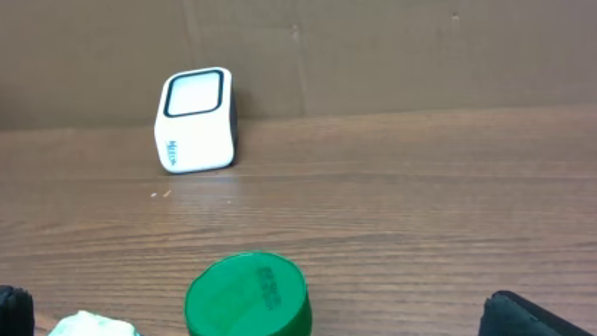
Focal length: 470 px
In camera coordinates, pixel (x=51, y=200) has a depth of 0.539m.
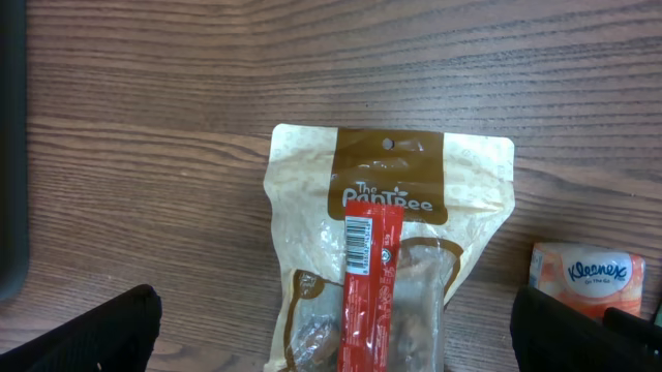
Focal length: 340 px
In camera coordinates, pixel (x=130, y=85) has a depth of 0.241m.
